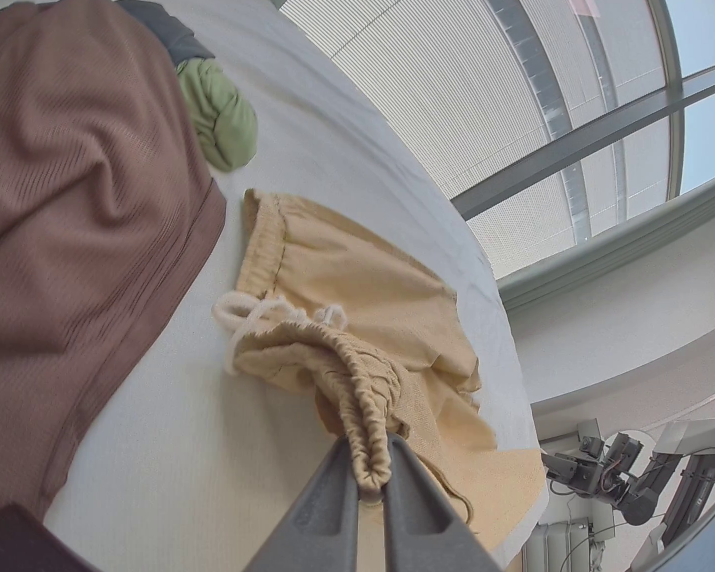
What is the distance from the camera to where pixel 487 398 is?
0.519 m

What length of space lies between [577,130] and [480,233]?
834 millimetres

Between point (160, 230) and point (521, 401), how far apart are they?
3.563ft

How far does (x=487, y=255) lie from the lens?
1.673 m

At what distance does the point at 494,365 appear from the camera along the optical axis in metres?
0.664

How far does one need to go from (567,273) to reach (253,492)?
2159mm

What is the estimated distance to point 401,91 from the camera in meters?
1.011

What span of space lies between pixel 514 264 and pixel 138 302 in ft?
6.733

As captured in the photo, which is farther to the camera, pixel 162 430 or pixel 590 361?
pixel 590 361

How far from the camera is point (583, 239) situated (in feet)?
4.777

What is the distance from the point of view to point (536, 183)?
1191 mm

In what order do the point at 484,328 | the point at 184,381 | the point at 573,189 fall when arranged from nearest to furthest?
1. the point at 184,381
2. the point at 484,328
3. the point at 573,189

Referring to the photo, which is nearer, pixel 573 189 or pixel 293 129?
pixel 293 129

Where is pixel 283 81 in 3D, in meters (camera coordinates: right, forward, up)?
(-0.130, 0.379, 0.359)

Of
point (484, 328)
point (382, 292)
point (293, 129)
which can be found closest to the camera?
point (382, 292)

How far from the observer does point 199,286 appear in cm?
17.0

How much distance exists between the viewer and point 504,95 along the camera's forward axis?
95.5 centimetres

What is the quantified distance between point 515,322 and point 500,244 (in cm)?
69.5

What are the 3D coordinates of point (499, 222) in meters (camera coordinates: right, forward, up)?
(0.878, 1.461, 0.400)

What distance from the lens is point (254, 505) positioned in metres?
0.126

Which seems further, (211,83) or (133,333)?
(211,83)

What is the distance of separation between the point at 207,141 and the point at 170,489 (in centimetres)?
27.2

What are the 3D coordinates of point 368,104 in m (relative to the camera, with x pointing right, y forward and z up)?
(0.037, 0.839, 0.664)
